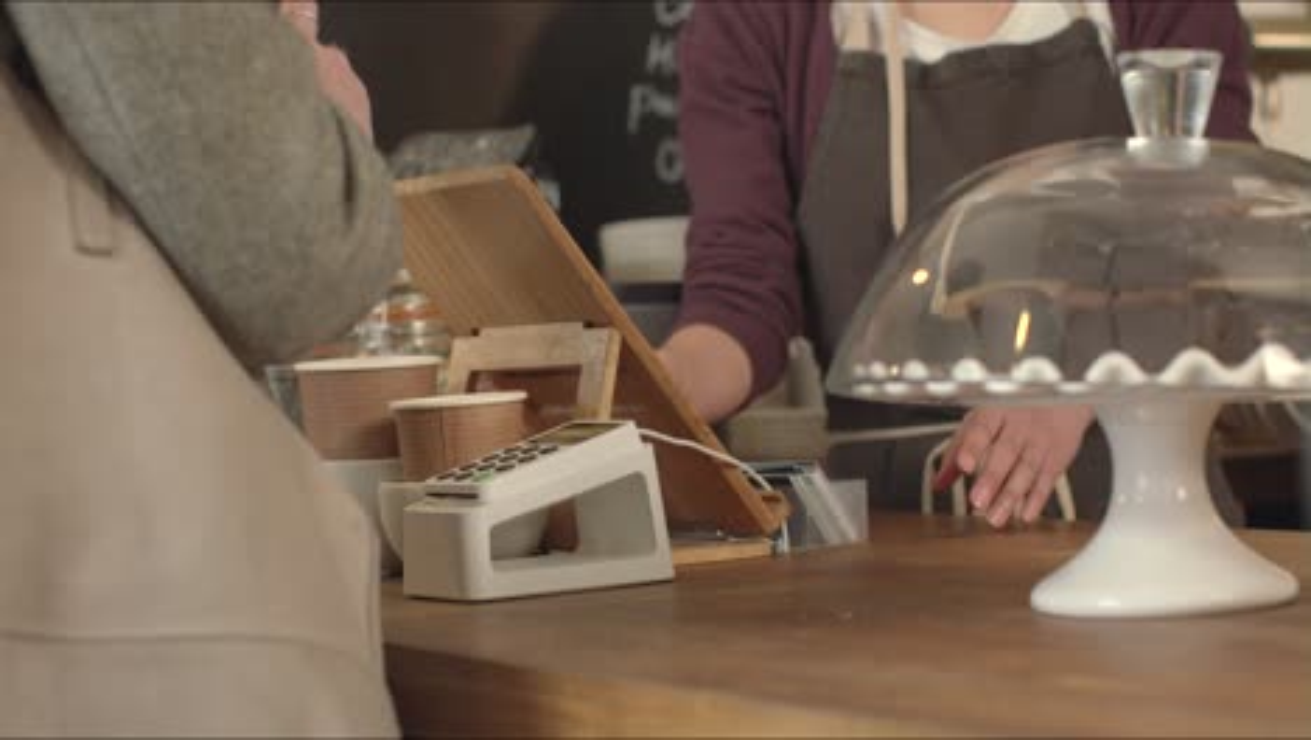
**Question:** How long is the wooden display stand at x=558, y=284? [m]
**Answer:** 0.32 m

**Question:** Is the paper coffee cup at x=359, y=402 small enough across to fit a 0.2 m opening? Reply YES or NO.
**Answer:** YES

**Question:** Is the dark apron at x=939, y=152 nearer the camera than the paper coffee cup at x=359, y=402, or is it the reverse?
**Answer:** The paper coffee cup

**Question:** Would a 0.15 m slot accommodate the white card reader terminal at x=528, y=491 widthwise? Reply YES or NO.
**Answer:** YES

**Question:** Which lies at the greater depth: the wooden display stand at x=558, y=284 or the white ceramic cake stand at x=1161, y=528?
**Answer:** The wooden display stand

